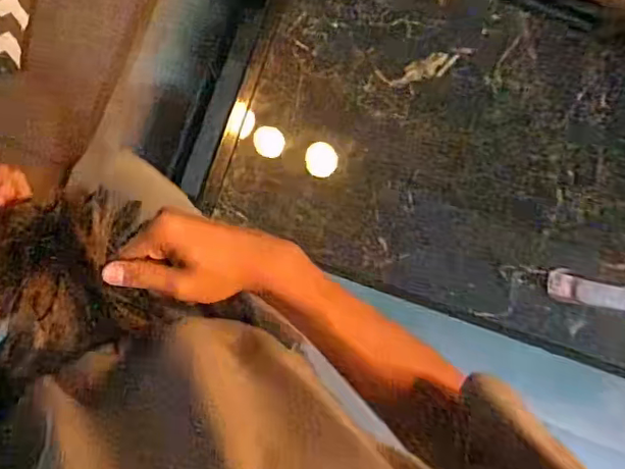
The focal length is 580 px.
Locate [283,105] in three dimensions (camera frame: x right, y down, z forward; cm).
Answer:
(-5.3, -24.7, 111.9)

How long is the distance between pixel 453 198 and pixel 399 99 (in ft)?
0.812

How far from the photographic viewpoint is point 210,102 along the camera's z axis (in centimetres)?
149.1

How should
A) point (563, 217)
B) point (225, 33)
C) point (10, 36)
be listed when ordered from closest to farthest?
1. point (10, 36)
2. point (563, 217)
3. point (225, 33)

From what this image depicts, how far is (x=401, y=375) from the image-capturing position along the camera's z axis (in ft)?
1.628

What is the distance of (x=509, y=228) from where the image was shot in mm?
1326

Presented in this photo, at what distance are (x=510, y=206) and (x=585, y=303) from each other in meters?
0.211

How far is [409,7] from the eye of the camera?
1.128 meters

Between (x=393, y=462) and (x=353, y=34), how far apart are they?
93.6cm

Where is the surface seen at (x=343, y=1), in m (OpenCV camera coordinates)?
(0.062, -0.440, 1.091)

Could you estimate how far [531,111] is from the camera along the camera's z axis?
123.0 centimetres

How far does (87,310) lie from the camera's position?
18.20 inches

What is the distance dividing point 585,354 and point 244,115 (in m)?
0.781

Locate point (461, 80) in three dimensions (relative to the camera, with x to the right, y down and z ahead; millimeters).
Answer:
(283, -302, 1187)

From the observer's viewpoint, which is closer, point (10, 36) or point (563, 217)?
point (10, 36)

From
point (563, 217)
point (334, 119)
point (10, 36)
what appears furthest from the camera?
point (563, 217)

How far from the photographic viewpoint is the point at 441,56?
1.142 meters

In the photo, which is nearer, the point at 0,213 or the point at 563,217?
the point at 0,213

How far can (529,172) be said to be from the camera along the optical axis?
127.8 centimetres

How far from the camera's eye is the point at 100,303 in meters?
0.465

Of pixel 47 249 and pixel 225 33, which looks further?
pixel 225 33

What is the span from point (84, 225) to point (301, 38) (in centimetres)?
75.2

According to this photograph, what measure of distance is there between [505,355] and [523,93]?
54.0cm
